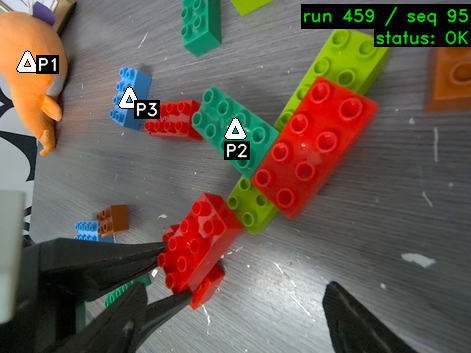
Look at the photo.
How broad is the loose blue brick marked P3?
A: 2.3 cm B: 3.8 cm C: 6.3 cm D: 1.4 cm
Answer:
B
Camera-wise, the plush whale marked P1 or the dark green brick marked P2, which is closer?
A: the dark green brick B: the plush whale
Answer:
A
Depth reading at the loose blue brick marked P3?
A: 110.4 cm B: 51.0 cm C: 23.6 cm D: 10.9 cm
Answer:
C
